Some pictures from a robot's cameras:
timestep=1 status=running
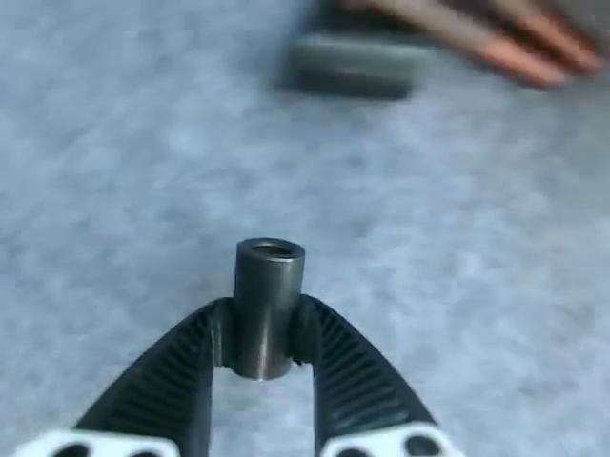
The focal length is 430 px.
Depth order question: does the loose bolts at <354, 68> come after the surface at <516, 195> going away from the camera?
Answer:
no
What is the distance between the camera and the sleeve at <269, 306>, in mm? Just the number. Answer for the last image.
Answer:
112
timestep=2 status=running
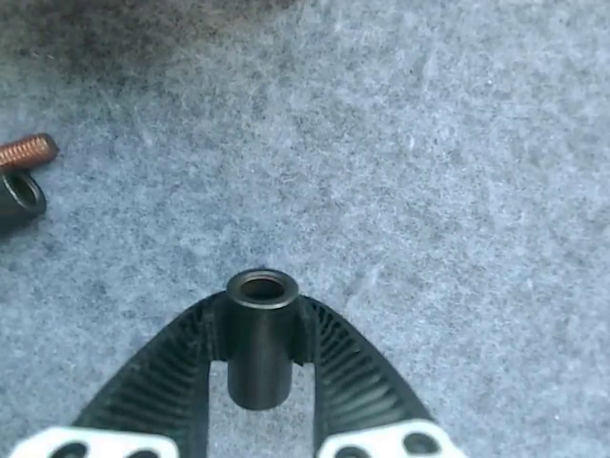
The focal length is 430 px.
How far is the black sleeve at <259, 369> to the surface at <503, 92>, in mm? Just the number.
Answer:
118
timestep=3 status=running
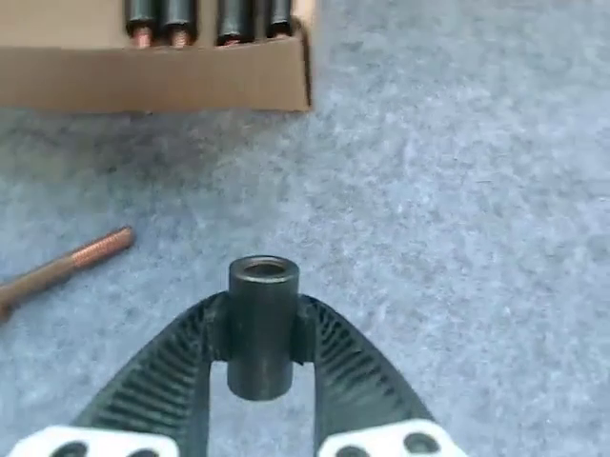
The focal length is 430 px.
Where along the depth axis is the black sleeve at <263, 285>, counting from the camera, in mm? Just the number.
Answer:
112
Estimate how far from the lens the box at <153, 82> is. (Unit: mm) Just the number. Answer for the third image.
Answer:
178
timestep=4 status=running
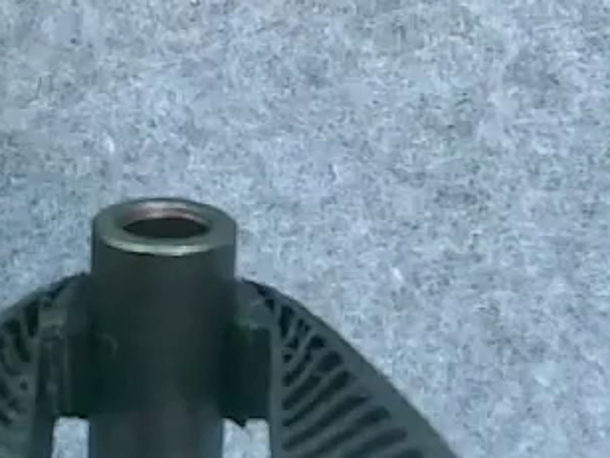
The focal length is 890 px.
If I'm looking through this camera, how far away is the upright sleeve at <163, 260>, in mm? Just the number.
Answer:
116
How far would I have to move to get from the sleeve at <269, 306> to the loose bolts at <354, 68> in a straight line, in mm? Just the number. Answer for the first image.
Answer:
66
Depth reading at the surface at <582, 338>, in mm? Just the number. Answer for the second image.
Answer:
146
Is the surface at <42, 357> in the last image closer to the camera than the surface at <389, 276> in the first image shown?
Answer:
yes
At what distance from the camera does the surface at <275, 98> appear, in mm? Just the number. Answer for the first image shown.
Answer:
128
